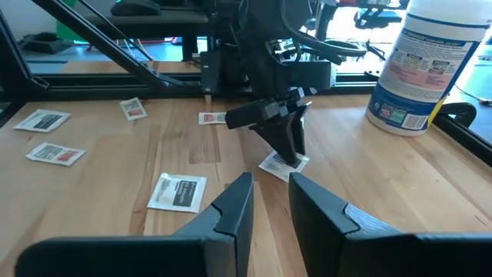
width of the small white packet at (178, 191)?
5.8 cm
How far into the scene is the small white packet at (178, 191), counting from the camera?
29.9 cm
